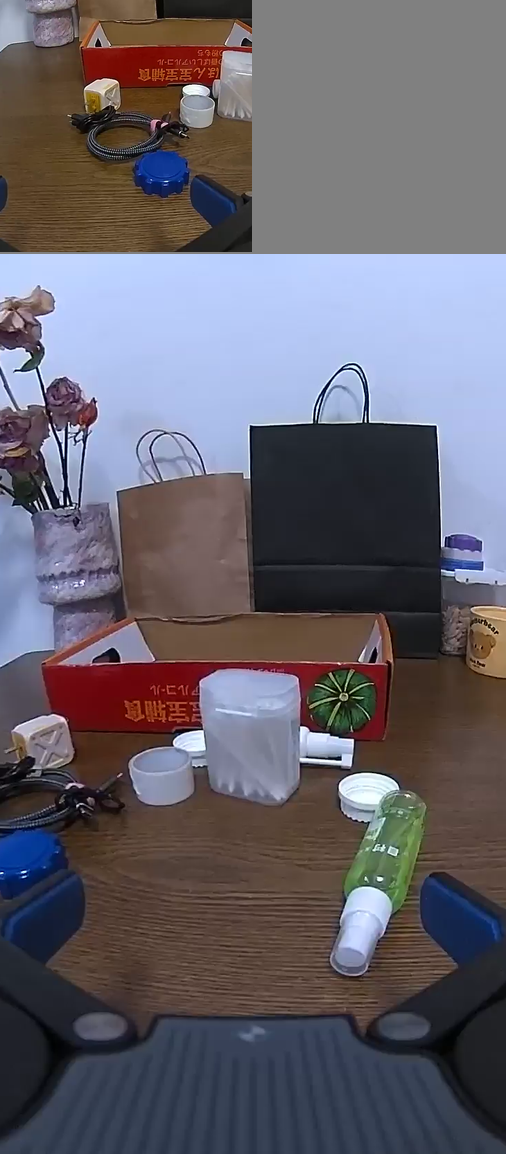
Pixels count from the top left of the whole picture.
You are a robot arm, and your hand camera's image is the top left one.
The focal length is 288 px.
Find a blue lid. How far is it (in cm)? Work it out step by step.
Location: (161, 171)
Edge pixels: (133, 174), (189, 174)
Span in pixels = 189 − 133 = 56 px
Real span ≈ 5.3 cm
Depth = focal length × real span / span in pixels = 288 × 5.3 / 56 = 27.3 cm
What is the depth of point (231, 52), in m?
0.346
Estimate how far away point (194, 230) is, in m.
0.212
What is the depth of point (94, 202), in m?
0.252
